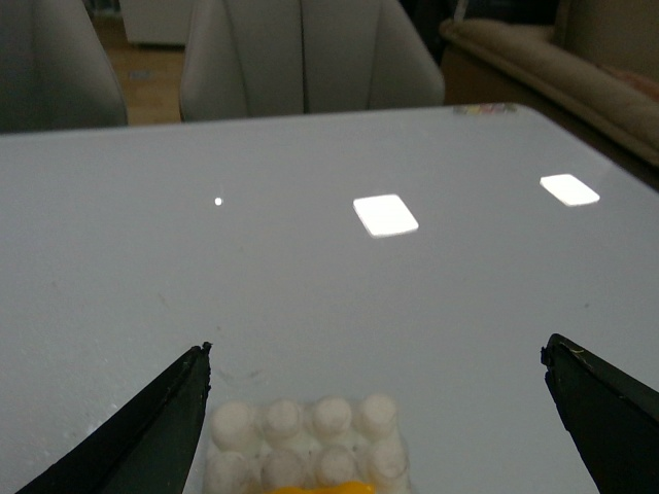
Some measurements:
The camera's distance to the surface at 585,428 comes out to 8.6 centimetres.
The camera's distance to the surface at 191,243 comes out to 40.9 centimetres.
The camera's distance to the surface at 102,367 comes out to 30.0 centimetres.
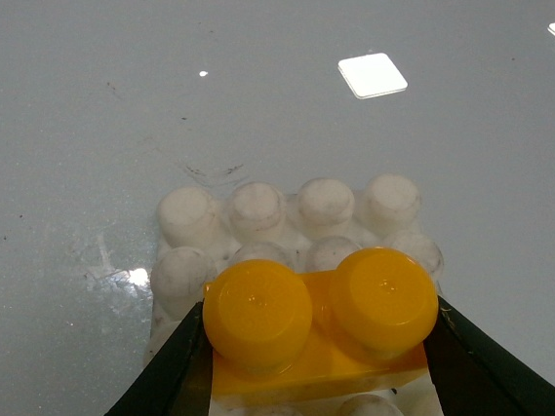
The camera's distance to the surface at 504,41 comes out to 29.9 centimetres.
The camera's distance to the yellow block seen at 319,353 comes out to 9.4 centimetres.
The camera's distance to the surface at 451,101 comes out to 25.6 centimetres.
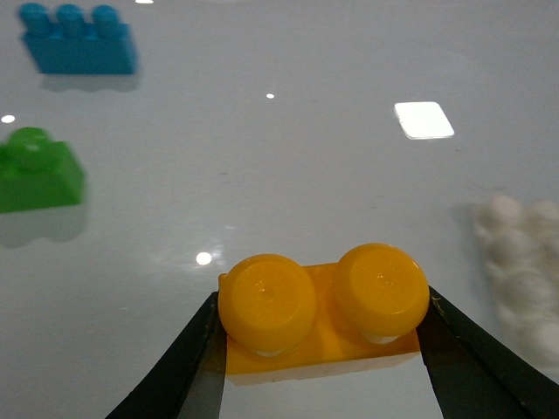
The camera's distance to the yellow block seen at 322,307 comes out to 9.6 centimetres.
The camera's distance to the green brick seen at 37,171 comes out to 23.3 centimetres.
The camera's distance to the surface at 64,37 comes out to 32.9 centimetres.
